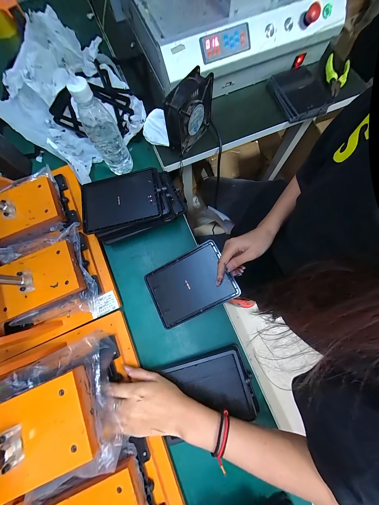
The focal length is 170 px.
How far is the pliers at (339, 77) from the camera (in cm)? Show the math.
Opposite edges: (332, 51), (334, 96)
Physical size across the view ~ 11.7 cm
Apparent size = sqrt((334 - 332)**2 + (96 - 51)**2) = 45 px
Depth = focal length * physical size / apparent size = 170 * 11.7 / 45 = 44.2 cm
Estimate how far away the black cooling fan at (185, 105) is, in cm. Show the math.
Opposite edges: (193, 69), (186, 153)
Physical size across the view ~ 18.8 cm
Apparent size = sqrt((193 - 186)**2 + (153 - 69)**2) = 84 px
Depth = focal length * physical size / apparent size = 170 * 18.8 / 84 = 38.0 cm
